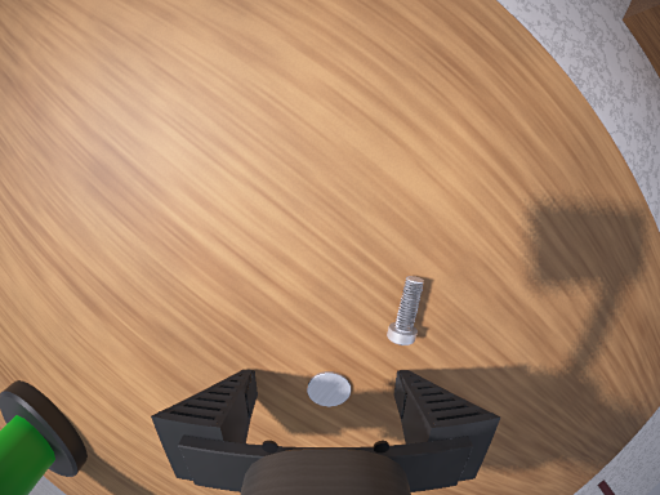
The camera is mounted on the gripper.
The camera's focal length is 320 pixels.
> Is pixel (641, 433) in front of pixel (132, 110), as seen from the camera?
nope
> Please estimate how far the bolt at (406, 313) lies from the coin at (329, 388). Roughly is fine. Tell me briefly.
Estimated: 5 centimeters.
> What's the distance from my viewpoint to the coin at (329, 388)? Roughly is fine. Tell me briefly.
Maybe 14 centimeters.
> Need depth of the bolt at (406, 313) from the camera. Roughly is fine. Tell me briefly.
I'd estimate 13 centimeters.
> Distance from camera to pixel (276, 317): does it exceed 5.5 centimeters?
yep
